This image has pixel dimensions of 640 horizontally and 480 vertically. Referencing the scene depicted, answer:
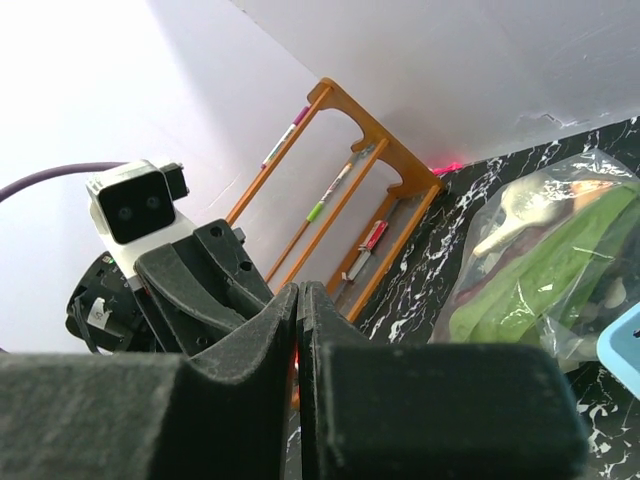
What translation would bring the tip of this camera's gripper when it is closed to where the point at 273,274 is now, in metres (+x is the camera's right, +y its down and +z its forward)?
(-0.086, 0.044, 0.633)

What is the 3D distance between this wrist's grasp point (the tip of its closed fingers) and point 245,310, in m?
0.086

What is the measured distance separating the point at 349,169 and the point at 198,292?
594 mm

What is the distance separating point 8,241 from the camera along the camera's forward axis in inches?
26.58

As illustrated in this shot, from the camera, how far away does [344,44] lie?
0.713m

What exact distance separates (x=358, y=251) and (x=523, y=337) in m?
0.561

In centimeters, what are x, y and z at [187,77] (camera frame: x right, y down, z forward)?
(-25.9, -32.3, 76.0)

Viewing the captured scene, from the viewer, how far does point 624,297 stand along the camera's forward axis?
322 millimetres

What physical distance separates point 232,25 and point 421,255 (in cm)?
58.7

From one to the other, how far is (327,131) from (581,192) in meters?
0.579

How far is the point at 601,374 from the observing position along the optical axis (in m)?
0.324

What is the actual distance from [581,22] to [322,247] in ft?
1.899

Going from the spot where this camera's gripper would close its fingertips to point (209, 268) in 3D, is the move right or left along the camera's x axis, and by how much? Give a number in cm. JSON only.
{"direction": "left", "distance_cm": 6.1}

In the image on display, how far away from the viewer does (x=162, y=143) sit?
75.0 centimetres

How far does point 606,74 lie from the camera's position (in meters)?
0.471

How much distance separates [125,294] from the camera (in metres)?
0.291

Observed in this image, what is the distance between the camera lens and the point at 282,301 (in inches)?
4.68

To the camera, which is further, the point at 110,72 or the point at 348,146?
the point at 348,146

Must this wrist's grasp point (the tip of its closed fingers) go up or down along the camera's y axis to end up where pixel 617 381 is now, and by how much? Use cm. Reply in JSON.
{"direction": "down", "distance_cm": 9.3}

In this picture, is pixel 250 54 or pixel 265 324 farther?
pixel 250 54

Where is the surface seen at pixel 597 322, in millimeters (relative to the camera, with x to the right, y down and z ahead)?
(223, 63, 313)

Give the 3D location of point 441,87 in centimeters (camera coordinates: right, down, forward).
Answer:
(20.3, -26.3, 65.9)

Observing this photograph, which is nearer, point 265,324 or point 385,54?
point 265,324

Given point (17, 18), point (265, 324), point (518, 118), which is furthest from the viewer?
point (17, 18)

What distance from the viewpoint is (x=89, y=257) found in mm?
716

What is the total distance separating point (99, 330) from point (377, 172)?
0.710m

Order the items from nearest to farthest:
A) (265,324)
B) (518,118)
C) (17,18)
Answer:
(265,324) → (518,118) → (17,18)
